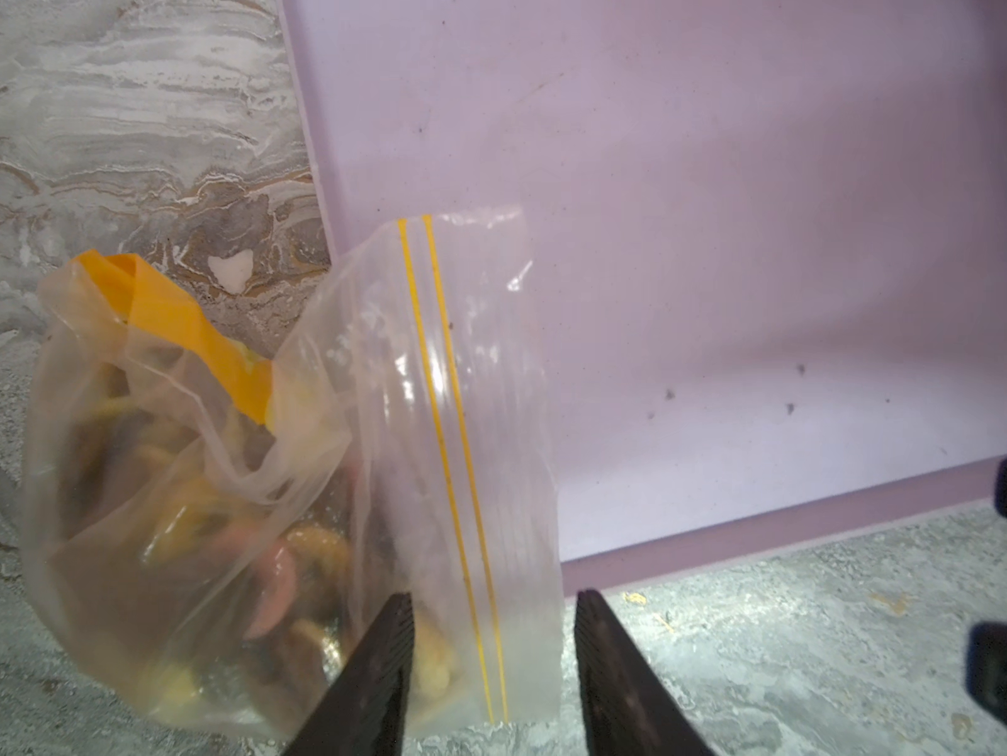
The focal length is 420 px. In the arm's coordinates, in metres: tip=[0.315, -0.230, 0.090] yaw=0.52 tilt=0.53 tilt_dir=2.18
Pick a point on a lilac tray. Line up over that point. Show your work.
Lilac tray: pixel (821, 300)
Spot straight below the gripper: (506, 516)
Gap right in the picture: about 0.123 m
Gap up in the picture: about 0.080 m
Picture right, in the arm's axes = (cos(yaw), sin(yaw)) = (cos(0.52), sin(0.52)) = (0.868, 0.497)
Picture up, in the arm's axes = (-sin(yaw), cos(yaw)) = (-0.497, 0.868)
Move = gap right * picture right + gap up * picture up = 0.123 * (0.868, 0.497) + 0.080 * (-0.497, 0.868) = (0.067, 0.131) m
Target = tip + move = (0.315, -0.230) + (0.067, 0.131) = (0.382, -0.099) m
Distance to move = sqrt(0.067^2 + 0.131^2) = 0.147 m
Lined up before moving (within 0.02 m)? 0.147 >= 0.02, so no
